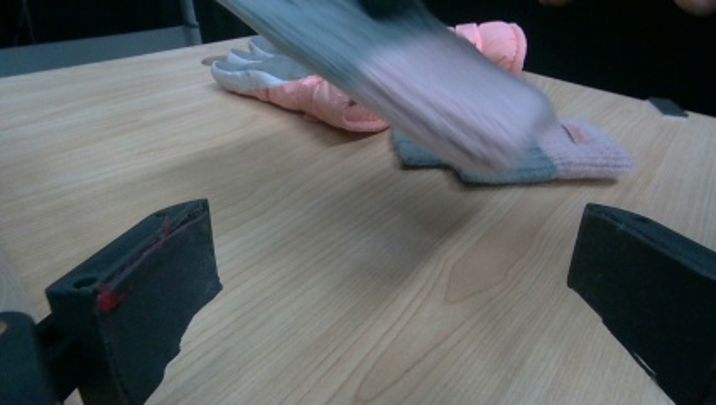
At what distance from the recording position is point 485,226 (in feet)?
0.675

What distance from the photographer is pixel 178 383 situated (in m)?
0.128

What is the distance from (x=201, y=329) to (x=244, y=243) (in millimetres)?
51

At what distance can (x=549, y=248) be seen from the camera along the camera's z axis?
193 millimetres

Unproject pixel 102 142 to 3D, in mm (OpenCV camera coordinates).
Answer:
(-188, -44, 268)

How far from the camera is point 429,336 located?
14.7cm

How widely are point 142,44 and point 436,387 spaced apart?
1345 mm

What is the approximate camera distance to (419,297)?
0.164m

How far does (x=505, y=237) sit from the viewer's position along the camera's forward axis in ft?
0.653

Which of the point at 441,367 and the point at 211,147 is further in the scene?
the point at 211,147

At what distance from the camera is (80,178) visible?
0.751 ft

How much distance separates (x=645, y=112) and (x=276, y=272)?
1.282 feet

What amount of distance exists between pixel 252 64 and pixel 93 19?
46.18 inches

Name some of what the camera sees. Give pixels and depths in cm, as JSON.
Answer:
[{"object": "pink glove", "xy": [493, 41], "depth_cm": 36.2}, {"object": "pink cuff", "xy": [595, 159], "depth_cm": 24.2}, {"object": "held grey glove", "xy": [406, 71], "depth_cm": 12.1}]

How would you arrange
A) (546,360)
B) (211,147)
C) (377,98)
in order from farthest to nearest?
1. (211,147)
2. (546,360)
3. (377,98)

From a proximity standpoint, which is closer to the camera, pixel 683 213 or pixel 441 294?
pixel 441 294

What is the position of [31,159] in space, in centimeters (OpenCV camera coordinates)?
(-22.0, -2.9, 24.5)

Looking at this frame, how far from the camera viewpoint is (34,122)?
0.953 feet
